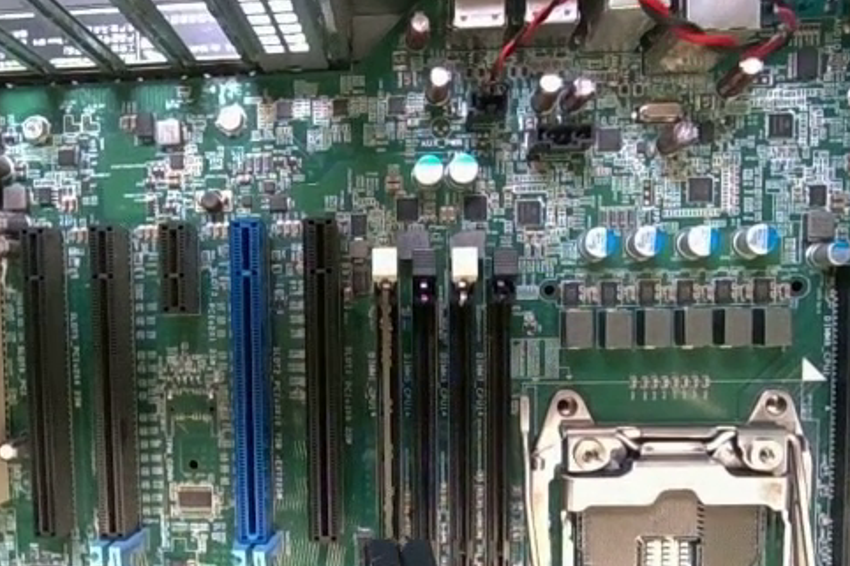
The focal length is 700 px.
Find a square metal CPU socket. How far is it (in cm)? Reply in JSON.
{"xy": [667, 542], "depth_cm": 19.1}
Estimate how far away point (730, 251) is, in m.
0.19
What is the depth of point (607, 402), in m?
0.19
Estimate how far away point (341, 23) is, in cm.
17.5
